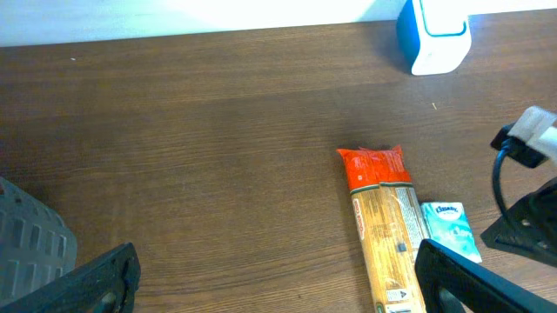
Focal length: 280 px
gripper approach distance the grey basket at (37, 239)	13 cm.
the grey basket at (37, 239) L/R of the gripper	Left.
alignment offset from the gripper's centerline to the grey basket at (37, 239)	22 cm left, 11 cm down.
